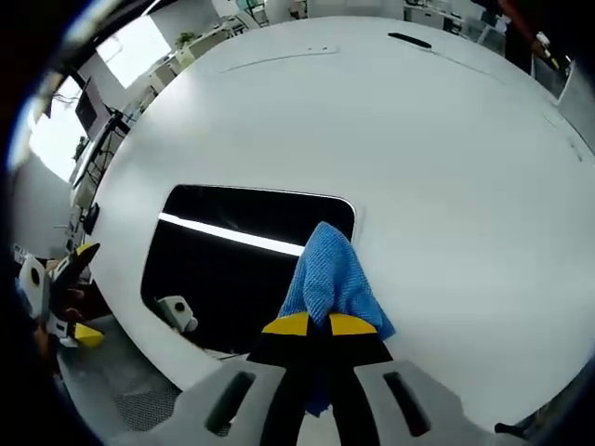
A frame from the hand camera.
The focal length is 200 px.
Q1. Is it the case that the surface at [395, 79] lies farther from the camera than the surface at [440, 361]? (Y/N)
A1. Y

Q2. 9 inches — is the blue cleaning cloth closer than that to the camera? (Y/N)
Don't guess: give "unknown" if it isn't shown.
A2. Y

